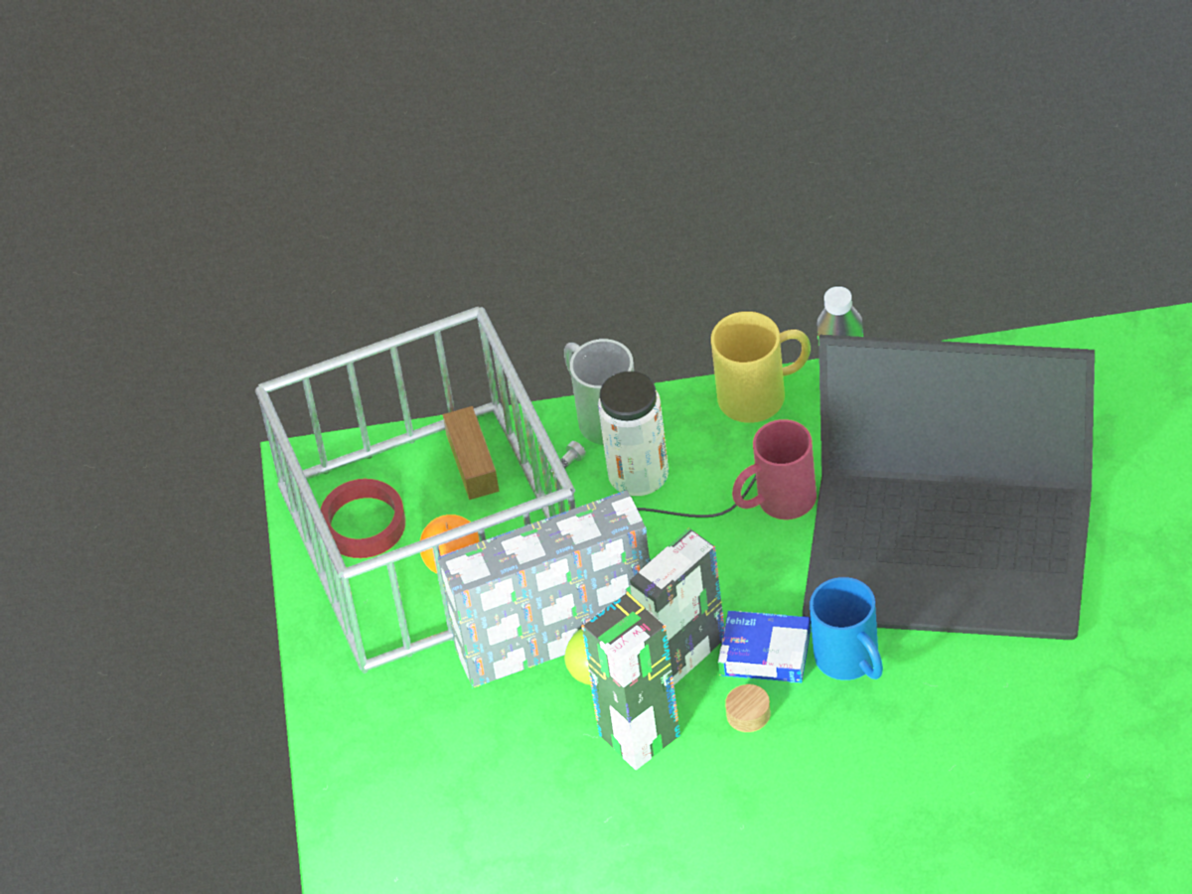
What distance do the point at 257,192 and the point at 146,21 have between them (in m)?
0.40

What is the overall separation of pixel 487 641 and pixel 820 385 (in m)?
0.47

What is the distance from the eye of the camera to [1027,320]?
6.16 m

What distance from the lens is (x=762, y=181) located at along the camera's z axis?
6.36m

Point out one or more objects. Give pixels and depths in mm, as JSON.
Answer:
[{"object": "box", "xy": [631, 679], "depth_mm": 4726}]

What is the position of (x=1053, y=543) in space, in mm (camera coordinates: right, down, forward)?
(505, 107, 4968)

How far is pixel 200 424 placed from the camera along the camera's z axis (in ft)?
20.26

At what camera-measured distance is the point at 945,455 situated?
16.452 feet

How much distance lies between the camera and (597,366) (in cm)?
511.9

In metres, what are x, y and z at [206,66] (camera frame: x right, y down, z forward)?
(-0.572, -0.559, 6.594)

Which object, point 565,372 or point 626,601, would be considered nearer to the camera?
point 626,601

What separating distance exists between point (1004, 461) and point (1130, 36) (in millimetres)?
1612

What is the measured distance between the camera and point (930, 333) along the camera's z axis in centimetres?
615.9

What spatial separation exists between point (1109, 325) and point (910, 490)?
1.093 ft

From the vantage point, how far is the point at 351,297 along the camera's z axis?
6.29 m

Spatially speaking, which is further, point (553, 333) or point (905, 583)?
point (553, 333)

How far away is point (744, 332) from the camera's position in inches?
201.44

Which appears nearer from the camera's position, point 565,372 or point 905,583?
point 905,583
